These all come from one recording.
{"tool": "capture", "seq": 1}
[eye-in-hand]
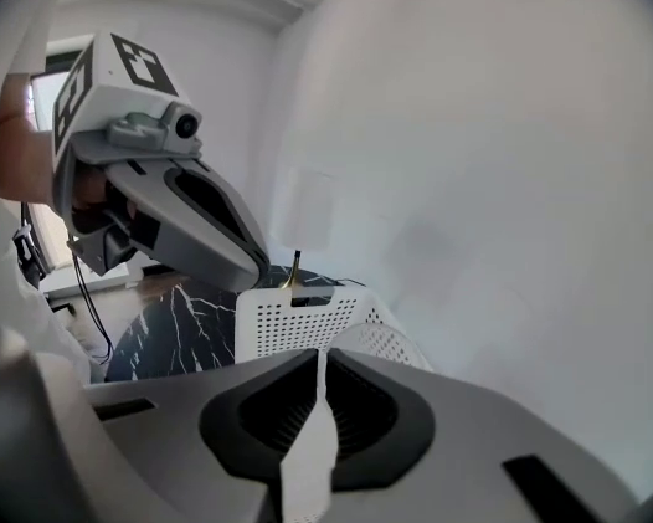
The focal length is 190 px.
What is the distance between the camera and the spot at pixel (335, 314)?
Roughly 375 millimeters.
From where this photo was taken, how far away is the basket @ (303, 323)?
Roughly 360 millimeters.
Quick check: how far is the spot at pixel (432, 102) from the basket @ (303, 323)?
Roughly 658 millimeters.
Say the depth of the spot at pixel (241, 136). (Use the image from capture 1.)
Roughly 1173 millimeters.
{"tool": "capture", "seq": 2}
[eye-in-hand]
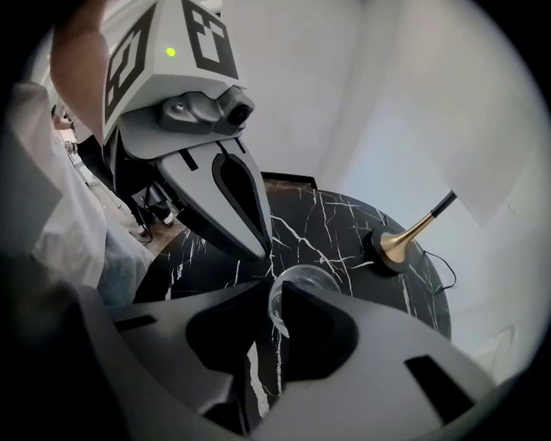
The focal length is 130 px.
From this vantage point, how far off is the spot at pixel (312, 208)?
Roughly 335 millimeters.
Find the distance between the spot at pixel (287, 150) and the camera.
Roughly 1285 millimeters.
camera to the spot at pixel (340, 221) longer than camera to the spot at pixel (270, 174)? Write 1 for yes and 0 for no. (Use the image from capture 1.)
0
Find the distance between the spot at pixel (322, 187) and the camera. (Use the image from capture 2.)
Roughly 1328 millimeters.
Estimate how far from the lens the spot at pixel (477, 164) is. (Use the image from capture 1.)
Roughly 355 millimeters.
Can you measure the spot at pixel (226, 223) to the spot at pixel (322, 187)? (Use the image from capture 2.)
Roughly 1385 millimeters.
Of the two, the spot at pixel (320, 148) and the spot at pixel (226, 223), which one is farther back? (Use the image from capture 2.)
The spot at pixel (320, 148).
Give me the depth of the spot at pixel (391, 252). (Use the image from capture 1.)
Roughly 584 millimeters.
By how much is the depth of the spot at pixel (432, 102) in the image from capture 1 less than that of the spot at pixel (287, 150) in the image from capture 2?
900 millimeters.
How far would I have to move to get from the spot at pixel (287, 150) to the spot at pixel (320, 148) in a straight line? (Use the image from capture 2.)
Roughly 345 millimeters.
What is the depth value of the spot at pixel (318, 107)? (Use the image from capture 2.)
Roughly 895 millimeters.
